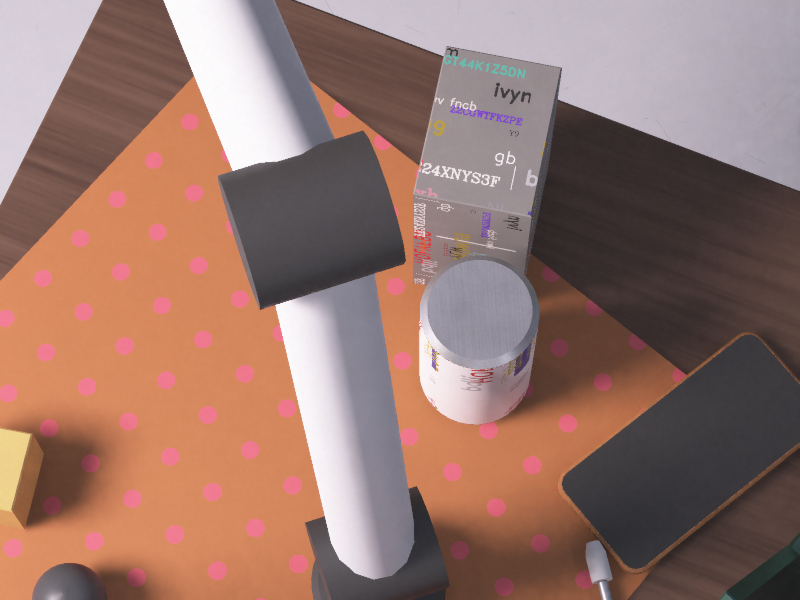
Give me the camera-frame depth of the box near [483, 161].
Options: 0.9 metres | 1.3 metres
1.3 metres
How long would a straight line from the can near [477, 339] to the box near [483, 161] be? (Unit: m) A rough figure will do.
0.1 metres
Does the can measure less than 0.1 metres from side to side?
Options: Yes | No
Yes
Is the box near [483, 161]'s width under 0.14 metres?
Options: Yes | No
Yes
